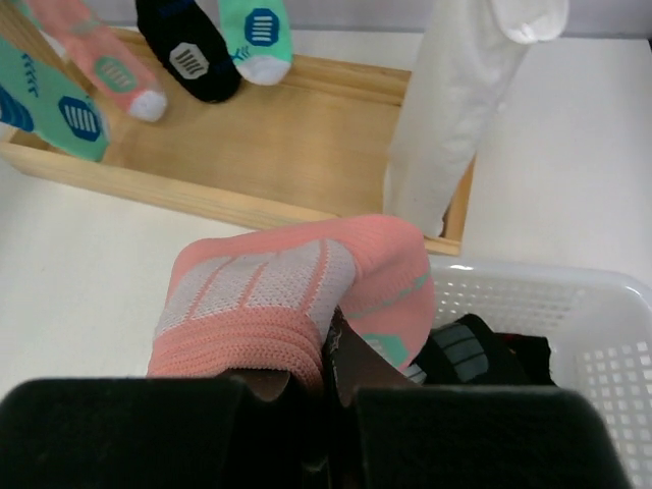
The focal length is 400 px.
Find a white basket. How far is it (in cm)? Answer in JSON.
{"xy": [594, 315], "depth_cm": 33.4}
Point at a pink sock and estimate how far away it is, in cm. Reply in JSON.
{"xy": [363, 264], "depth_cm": 13.3}
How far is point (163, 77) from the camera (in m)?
0.586
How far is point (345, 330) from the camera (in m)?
0.109
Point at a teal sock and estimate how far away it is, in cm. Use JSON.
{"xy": [255, 25], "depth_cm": 44.7}
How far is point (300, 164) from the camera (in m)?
0.503
